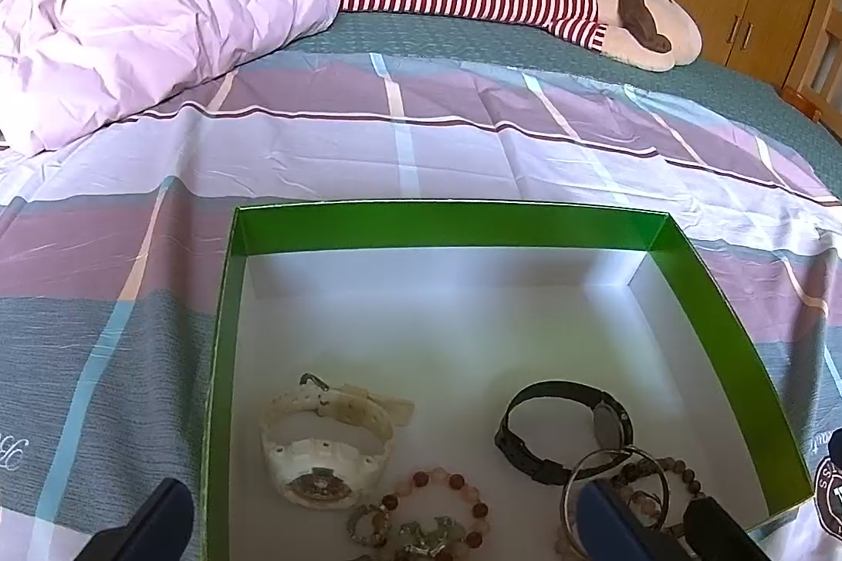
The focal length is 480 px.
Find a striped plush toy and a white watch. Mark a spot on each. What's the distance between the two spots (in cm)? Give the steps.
Striped plush toy: at (603, 5), depth ≈ 68.1 cm
White watch: at (312, 471), depth ≈ 19.0 cm
Gap across the image ≈ 86.9 cm
Depth gap = 68.1 − 19.0 = 49.1 cm
Distance = √(gap across the image² + depth gap²) = √(86.9² + 49.1²) = 99.8 cm
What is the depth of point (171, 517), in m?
0.086
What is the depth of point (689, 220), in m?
0.390
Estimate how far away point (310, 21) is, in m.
0.573
